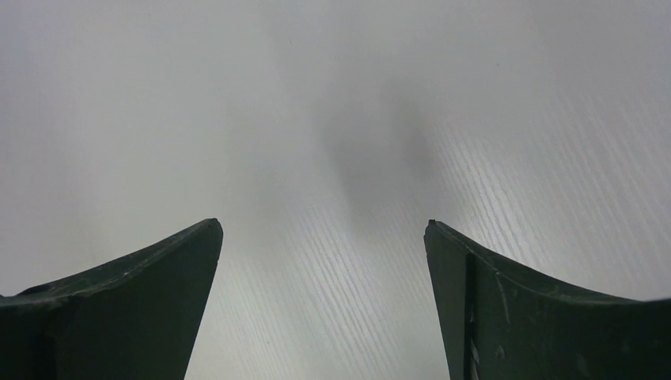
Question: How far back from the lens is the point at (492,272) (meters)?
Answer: It's 0.086 meters away.

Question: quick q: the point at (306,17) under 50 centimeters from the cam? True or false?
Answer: True.

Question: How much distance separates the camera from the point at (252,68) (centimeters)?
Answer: About 25.9 centimeters.

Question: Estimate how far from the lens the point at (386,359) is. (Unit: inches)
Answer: Roughly 9.3 inches from the viewpoint.

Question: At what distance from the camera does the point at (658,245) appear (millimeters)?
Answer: I'd estimate 193 millimeters.

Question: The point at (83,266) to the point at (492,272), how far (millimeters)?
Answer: Around 353 millimeters.

